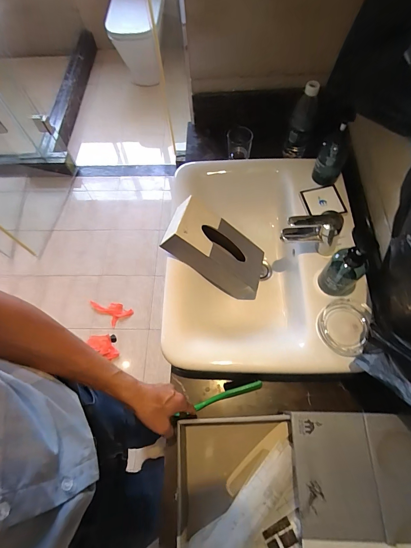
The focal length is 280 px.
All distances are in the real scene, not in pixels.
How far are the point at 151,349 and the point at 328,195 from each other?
3.510ft

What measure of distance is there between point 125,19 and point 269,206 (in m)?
1.727

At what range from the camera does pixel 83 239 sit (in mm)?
1640

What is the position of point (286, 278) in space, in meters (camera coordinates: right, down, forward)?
(0.213, 0.011, 0.744)

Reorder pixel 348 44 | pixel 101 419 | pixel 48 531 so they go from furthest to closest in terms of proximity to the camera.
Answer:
pixel 348 44, pixel 101 419, pixel 48 531

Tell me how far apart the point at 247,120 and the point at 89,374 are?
0.969m

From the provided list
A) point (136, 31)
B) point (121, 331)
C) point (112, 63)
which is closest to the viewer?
point (121, 331)

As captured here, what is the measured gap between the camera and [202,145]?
94.5cm

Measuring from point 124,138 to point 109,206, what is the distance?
3.832 ft

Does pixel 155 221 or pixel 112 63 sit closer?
pixel 155 221

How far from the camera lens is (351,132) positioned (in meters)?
0.602

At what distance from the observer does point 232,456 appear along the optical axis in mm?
526

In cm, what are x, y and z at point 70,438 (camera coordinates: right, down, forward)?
(-16.1, 19.7, 34.0)

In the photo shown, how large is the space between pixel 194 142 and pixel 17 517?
3.165ft

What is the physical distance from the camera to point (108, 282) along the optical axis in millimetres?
1551

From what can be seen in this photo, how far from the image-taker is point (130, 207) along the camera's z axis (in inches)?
69.80

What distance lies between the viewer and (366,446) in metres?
0.469

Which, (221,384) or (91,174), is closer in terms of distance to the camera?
(221,384)

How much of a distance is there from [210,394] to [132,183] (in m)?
1.520

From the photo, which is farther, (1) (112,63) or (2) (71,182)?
(1) (112,63)

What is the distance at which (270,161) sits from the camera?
76.2cm

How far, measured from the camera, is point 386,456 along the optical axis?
46.2 cm

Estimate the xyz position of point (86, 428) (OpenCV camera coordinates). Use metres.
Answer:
(-0.154, 0.199, 0.367)
